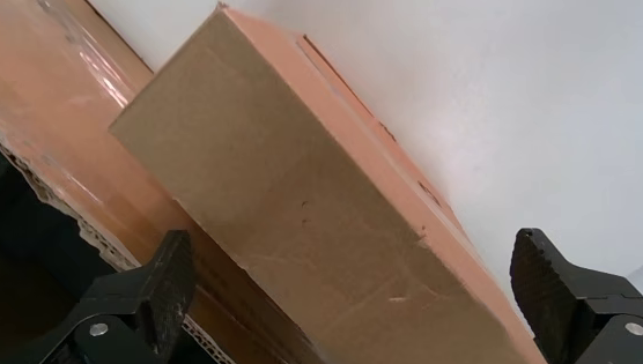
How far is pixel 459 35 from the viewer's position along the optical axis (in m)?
0.350

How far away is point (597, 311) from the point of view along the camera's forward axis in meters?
0.112

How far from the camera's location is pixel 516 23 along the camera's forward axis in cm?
34.7

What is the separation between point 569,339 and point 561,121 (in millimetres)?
279

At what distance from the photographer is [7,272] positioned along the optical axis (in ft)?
1.510

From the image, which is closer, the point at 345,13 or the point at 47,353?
the point at 47,353

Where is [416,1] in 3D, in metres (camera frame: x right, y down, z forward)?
(0.063, -0.119, 0.344)

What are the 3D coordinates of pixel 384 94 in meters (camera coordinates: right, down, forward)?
(0.044, -0.062, 0.363)

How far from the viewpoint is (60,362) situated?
99 millimetres

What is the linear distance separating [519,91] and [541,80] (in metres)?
0.016

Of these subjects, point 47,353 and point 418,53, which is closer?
point 47,353

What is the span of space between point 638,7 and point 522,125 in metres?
0.102

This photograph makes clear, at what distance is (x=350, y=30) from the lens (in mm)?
349

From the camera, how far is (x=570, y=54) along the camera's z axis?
35.0 cm

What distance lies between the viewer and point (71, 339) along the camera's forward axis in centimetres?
10.4

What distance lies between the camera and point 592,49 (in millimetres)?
349

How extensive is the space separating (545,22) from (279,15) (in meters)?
0.178

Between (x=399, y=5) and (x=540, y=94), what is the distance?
117 mm

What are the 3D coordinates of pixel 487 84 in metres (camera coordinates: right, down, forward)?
(0.116, -0.068, 0.360)

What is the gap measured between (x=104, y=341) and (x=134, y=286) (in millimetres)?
24
